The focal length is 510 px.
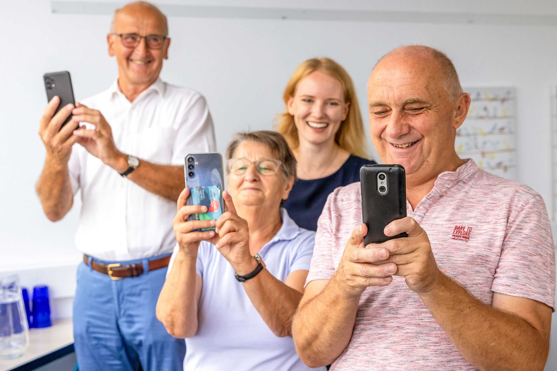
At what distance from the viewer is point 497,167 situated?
10.4ft

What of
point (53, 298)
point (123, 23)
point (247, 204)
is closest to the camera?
point (247, 204)

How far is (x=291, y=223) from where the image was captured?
1.68 meters

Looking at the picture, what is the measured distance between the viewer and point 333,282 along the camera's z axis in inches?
43.6

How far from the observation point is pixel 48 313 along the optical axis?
2500mm

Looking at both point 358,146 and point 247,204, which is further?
point 358,146

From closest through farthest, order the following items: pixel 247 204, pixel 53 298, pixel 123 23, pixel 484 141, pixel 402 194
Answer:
pixel 402 194
pixel 247 204
pixel 123 23
pixel 53 298
pixel 484 141

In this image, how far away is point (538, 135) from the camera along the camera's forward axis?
127 inches

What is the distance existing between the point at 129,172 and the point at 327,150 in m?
0.84

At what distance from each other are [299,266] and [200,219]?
385 millimetres

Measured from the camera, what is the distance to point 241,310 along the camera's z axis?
4.98 ft

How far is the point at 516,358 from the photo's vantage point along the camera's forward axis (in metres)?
1.05

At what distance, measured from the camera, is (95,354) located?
78.6 inches

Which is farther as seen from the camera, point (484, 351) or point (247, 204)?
point (247, 204)

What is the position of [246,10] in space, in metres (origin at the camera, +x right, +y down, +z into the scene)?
(-0.18, -0.96, 2.75)

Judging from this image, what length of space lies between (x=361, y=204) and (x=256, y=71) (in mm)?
1738

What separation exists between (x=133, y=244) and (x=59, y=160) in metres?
0.41

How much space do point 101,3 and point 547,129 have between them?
278cm

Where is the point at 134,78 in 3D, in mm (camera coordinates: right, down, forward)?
(-588, -440, 2076)

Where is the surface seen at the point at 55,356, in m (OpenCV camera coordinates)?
(-0.94, 0.72, 2.15)

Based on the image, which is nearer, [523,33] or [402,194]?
[402,194]

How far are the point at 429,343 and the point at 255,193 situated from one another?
70 cm

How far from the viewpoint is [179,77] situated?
8.90 ft
